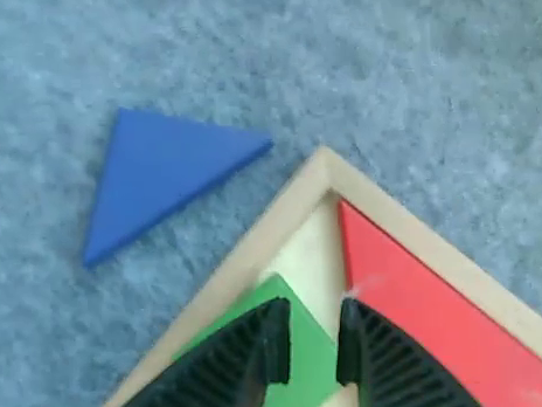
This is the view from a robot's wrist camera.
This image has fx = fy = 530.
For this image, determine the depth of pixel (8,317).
158 millimeters
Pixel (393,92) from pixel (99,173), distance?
96 millimeters
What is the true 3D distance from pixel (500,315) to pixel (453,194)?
40 millimeters
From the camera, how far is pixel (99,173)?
167 millimeters
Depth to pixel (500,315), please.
147 millimeters
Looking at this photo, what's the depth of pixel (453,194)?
165 millimeters
